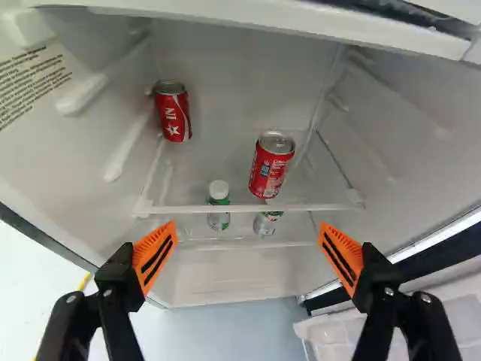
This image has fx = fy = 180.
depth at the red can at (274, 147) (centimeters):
25.1
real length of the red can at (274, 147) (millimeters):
110
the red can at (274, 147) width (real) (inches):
1.9
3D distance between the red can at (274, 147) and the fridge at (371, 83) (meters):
0.227
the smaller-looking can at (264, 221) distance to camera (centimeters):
40.2
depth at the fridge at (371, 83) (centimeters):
30.9
